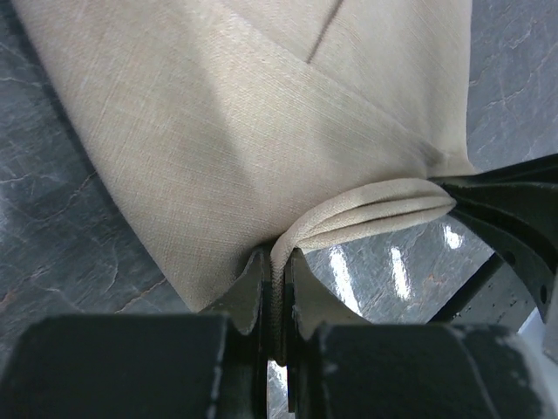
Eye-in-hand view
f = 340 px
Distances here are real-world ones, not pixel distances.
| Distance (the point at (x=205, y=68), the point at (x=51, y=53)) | 5.2 cm |
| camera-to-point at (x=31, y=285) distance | 11.7 cm |
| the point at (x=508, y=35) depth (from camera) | 26.3 cm |
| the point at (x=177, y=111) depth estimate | 13.4 cm |
